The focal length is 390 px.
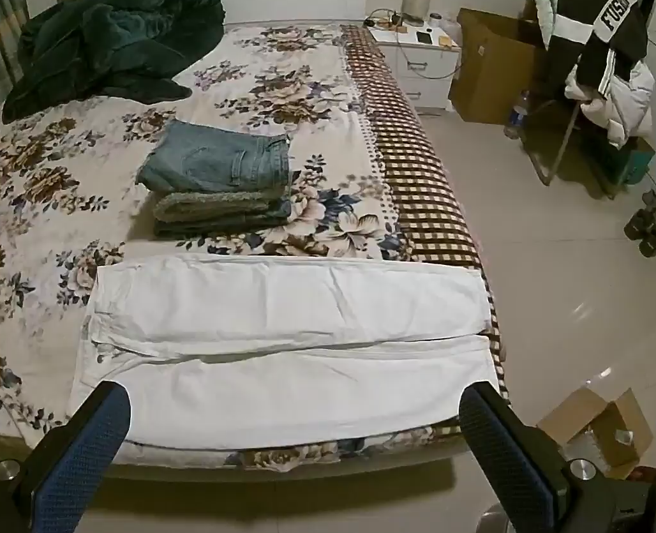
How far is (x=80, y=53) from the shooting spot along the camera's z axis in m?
1.125

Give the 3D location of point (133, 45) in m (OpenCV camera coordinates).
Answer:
(-0.711, -0.842, 1.180)

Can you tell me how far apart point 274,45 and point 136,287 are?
127.6cm

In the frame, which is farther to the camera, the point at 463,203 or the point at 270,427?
the point at 463,203

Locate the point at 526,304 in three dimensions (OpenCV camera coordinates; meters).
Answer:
(0.821, 0.150, 1.474)

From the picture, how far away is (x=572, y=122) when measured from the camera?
5.082 ft

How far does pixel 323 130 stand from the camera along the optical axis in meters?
1.116

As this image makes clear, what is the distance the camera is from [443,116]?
7.119ft

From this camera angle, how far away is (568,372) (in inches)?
51.10

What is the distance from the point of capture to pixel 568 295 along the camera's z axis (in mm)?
1510

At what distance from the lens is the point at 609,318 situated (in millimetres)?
1455

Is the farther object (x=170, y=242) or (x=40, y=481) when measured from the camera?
(x=170, y=242)

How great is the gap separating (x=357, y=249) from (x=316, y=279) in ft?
0.395

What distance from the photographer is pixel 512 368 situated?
1.312 metres

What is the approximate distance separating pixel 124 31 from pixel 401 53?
1.281 m

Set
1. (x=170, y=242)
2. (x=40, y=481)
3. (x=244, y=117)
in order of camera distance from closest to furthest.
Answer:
(x=40, y=481) → (x=170, y=242) → (x=244, y=117)

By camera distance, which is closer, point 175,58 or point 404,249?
point 404,249

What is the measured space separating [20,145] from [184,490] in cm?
128.9

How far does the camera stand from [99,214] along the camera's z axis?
884mm

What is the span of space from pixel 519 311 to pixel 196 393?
1.280m

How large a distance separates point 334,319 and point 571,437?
34.65 inches

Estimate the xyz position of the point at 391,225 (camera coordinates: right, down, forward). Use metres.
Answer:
(0.148, -0.095, 0.908)

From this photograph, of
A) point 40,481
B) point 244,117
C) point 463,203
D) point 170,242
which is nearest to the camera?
point 40,481
